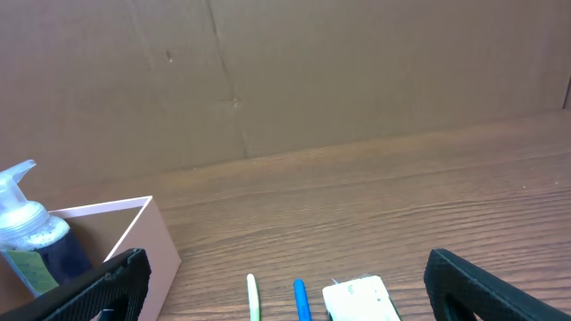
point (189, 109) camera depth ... 598 millimetres.
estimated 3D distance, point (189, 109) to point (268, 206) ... 281 millimetres.
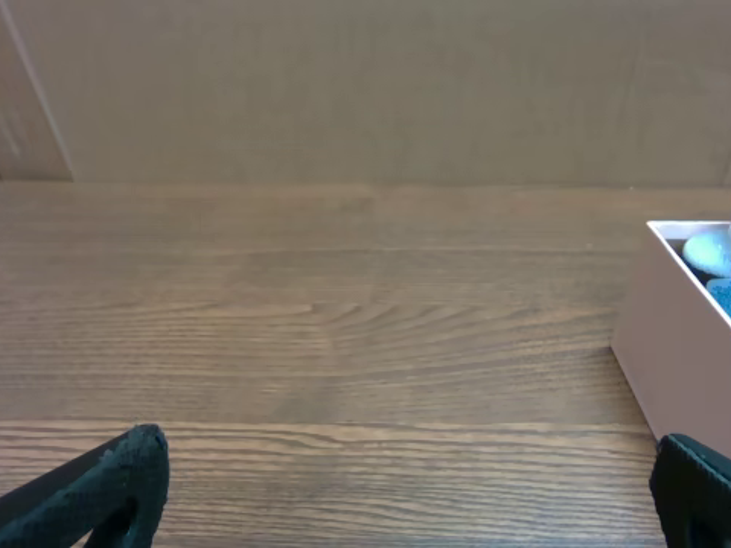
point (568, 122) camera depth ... 549 millimetres.
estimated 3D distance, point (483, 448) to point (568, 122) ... 416 millimetres.
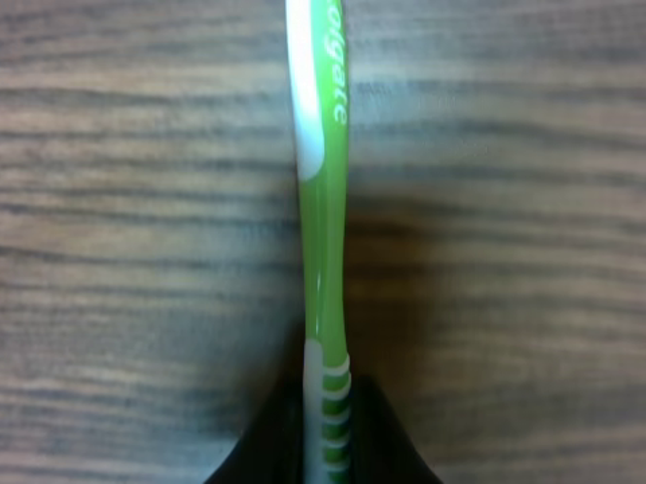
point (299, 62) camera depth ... 91 millimetres.
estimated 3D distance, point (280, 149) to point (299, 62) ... 19 millimetres.
